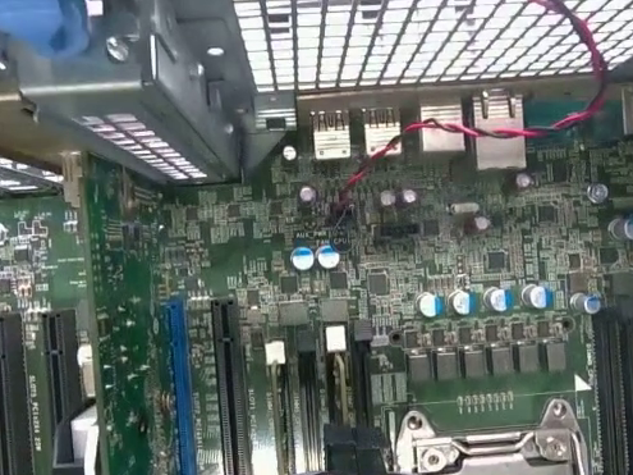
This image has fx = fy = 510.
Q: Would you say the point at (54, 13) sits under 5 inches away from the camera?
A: yes
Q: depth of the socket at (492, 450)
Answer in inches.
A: 7.3 inches
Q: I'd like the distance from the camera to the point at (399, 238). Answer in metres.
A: 0.192 metres
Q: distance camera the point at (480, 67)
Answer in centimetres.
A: 14.7 centimetres
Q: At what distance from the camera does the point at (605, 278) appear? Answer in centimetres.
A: 19.3 centimetres
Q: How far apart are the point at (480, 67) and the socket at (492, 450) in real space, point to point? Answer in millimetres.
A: 136 millimetres
